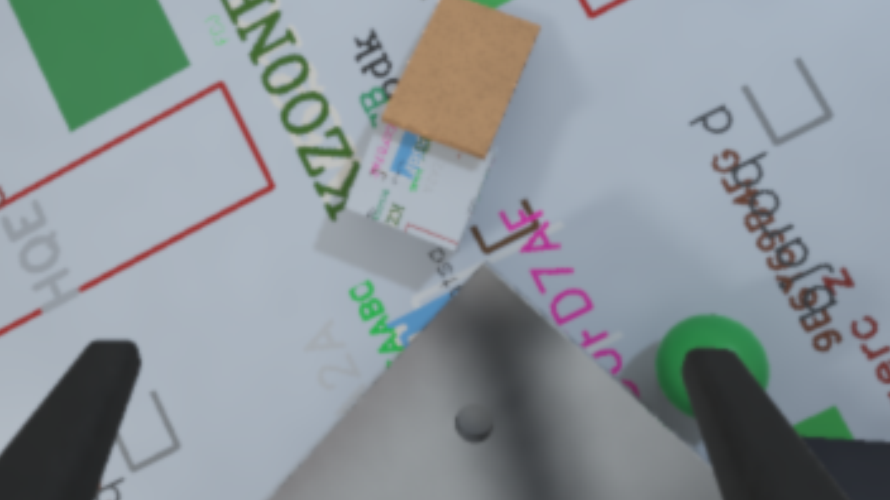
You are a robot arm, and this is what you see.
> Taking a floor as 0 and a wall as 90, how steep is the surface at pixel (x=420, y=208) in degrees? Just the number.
0
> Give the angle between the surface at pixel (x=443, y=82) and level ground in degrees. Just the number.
24
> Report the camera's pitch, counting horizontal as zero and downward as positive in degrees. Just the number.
86
